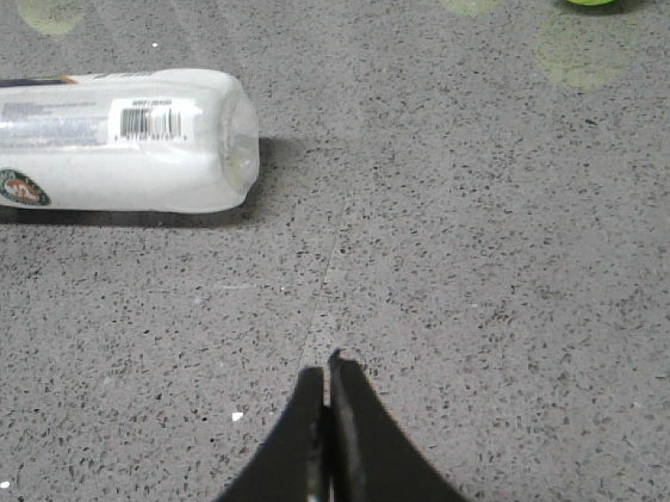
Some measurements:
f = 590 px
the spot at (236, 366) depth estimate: 264 mm
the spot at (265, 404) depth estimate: 250 mm
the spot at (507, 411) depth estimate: 231 mm
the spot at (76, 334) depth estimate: 292 mm
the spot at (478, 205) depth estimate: 299 mm
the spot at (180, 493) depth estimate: 232 mm
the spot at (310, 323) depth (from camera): 272 mm
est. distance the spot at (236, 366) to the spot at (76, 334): 89 mm
